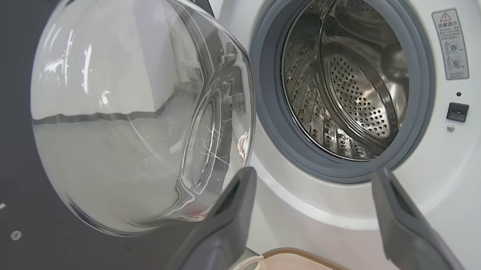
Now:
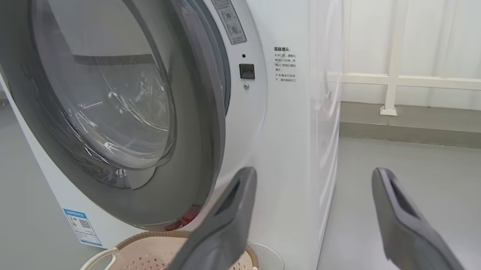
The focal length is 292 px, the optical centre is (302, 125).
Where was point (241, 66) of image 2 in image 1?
[452, 105]
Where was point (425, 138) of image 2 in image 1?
out of view
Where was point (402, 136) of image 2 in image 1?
out of view
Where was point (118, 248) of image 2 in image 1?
[264, 256]
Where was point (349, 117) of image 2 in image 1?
out of view
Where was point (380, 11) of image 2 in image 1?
out of view
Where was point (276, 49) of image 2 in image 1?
out of view
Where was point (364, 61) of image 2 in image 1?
out of view
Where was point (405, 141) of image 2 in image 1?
out of view
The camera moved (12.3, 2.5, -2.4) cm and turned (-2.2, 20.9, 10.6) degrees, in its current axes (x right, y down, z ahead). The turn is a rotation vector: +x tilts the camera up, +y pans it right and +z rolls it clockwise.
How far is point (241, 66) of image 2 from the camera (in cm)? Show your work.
Same point in image 1: (452, 105)
Lens distortion: small
Without the rotation = (452, 105) rotated by (2.2, -20.9, -10.6) degrees = (329, 81)
Disparity in x = 329 - 241 = 88 px
Pixels from centre = 329 - 302 = 27 px
Depth = (focal length * move right - pixels from centre * move ahead) / disparity = (292 * 12.3 - 27 * (-2.4)) / 88 = (3591.6 - (-64.8)) / 88 = 3656.4 / 88 = 41.6 cm
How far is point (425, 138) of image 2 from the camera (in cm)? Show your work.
Same point in image 1: out of view, so can't triangulate
Estimated depth ≈ 112.5 cm
